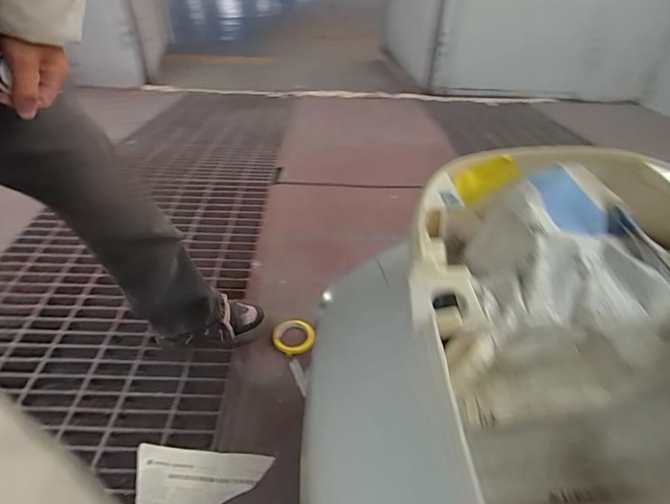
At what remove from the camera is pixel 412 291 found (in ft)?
0.860

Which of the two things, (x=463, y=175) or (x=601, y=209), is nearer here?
(x=601, y=209)

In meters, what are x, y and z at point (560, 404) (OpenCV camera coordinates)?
(0.153, 0.104, 0.304)

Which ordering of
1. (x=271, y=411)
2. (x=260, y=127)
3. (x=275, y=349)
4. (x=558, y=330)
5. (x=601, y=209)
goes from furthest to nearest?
(x=260, y=127)
(x=275, y=349)
(x=271, y=411)
(x=601, y=209)
(x=558, y=330)

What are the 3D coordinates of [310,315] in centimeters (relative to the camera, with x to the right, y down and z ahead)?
(-6.2, 16.0, 112.6)

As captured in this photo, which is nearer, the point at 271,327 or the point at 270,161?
the point at 271,327

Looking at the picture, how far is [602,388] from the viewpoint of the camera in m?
0.296

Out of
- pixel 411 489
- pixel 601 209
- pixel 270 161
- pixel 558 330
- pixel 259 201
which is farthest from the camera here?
pixel 270 161

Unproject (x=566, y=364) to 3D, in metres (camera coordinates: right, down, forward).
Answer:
(0.146, 0.071, 0.280)

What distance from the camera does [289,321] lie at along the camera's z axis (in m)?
1.109

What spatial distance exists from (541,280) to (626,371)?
9.2 centimetres

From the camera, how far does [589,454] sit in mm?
356

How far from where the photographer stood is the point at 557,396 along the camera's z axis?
29.8cm

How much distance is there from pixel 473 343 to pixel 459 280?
0.037 m

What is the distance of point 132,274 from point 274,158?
3.799ft

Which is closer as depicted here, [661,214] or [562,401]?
[562,401]

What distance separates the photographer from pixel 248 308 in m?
1.057

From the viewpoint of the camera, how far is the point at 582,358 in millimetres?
276

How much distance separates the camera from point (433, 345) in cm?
21.5

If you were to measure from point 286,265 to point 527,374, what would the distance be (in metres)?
1.039

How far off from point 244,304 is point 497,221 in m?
0.843

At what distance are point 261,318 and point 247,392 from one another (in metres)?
0.170

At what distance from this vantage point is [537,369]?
0.932 feet
